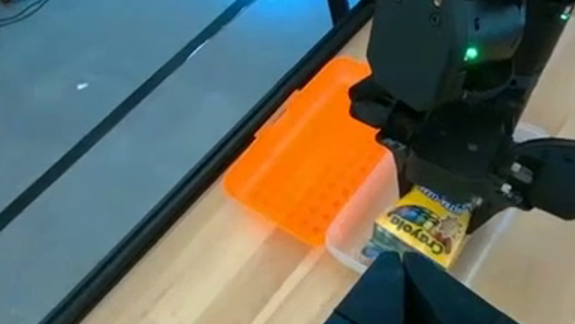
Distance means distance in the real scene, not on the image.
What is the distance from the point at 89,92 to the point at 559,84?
1.964m

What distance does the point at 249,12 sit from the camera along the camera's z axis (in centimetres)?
222.8

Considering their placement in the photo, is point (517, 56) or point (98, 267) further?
point (98, 267)

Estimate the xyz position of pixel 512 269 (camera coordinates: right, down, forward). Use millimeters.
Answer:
(204, 97, 412)

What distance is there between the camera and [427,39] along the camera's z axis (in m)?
0.248

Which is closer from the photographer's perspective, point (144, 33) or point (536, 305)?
point (536, 305)

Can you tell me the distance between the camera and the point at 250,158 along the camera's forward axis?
54.3 centimetres

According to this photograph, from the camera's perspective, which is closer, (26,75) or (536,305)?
(536,305)

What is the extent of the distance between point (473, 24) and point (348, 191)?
0.288 metres

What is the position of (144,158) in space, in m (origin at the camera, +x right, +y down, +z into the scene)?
(-0.506, -0.010, 1.832)

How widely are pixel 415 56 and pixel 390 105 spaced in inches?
3.82

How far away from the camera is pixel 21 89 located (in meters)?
2.240

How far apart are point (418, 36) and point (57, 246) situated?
166.3 cm

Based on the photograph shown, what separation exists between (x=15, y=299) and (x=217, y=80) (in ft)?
3.361

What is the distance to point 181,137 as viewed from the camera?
1854 millimetres

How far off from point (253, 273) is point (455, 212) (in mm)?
207

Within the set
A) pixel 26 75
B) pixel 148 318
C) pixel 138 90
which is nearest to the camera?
pixel 148 318

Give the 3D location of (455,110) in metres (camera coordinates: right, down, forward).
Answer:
(0.110, -0.034, 0.308)

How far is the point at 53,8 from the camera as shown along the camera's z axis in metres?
2.583

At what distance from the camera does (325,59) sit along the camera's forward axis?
2.033ft

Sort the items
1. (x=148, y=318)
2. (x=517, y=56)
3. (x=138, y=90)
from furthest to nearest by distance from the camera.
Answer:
1. (x=138, y=90)
2. (x=148, y=318)
3. (x=517, y=56)

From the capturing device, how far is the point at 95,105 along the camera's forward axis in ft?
6.791

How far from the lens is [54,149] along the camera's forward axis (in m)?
1.963
